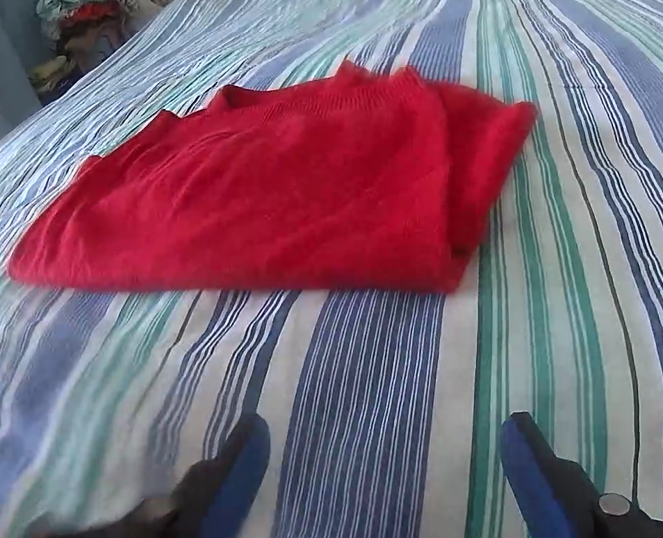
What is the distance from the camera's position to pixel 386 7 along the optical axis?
2.582 feet

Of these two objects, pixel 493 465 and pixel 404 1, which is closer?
pixel 493 465

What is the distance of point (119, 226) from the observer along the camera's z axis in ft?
0.917

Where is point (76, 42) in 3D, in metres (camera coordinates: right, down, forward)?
(-1.381, -1.216, 1.738)

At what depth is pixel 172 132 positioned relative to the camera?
1.331 ft

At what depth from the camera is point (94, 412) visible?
184mm

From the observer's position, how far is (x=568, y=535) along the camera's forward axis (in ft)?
0.192

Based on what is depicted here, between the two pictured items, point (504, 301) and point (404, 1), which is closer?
point (504, 301)

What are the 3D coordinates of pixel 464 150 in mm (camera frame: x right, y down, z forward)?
(79, -73, 244)

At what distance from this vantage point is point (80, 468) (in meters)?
0.161

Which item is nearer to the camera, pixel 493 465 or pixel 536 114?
pixel 493 465

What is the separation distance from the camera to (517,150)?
0.793 ft

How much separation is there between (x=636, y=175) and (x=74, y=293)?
38.6 cm

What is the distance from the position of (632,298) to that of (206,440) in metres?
0.194

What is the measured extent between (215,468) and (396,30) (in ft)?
1.831

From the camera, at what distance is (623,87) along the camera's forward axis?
287 millimetres

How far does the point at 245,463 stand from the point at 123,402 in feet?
0.401

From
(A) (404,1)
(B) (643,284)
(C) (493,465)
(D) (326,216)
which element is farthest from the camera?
(A) (404,1)

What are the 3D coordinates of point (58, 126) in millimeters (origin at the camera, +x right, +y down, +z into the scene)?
(-586, -311, 737)

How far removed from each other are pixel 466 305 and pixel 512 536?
0.098 meters

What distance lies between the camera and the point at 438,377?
6.17 inches

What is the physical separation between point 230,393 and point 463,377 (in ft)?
0.316

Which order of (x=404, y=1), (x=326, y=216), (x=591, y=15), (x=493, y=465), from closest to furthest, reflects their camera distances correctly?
(x=493, y=465), (x=326, y=216), (x=591, y=15), (x=404, y=1)
